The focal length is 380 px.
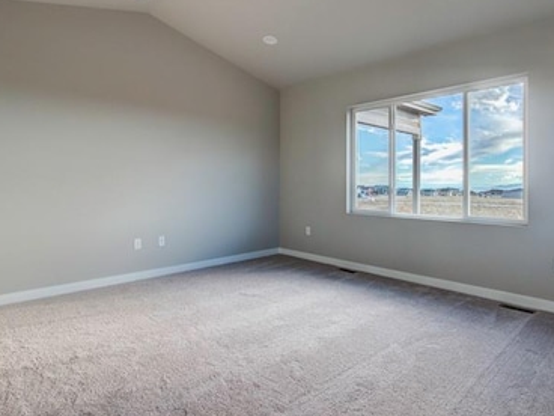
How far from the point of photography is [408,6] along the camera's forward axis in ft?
11.4

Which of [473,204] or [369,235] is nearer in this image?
[473,204]

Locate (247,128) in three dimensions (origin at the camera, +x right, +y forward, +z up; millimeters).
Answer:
(-438, 5684, 1228)

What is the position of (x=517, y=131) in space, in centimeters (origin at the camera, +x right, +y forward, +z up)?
(238, 357, 76)

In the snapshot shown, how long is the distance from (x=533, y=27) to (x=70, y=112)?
15.8 feet

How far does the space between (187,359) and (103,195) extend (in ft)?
8.32

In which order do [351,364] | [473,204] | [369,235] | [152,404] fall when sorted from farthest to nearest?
1. [369,235]
2. [473,204]
3. [351,364]
4. [152,404]

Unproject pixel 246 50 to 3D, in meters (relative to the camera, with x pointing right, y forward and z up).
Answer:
(-0.41, 4.98, 2.16)

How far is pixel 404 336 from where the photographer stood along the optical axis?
297cm

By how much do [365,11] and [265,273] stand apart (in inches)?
129

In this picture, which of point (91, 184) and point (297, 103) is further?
point (297, 103)

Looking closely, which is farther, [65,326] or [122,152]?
[122,152]

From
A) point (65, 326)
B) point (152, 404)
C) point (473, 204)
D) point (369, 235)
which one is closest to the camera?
point (152, 404)

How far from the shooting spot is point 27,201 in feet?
13.1

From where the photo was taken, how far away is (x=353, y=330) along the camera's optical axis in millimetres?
3118

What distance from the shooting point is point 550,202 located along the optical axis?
3.33m

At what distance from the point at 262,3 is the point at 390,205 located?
2843 millimetres

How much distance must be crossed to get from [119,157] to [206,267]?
1.84 meters

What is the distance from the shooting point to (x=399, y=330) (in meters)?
3.08

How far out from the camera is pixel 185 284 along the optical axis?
4.50 metres

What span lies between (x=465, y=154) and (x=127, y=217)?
13.0ft

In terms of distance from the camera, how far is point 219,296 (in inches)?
159

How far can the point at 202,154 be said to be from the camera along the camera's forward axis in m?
5.21
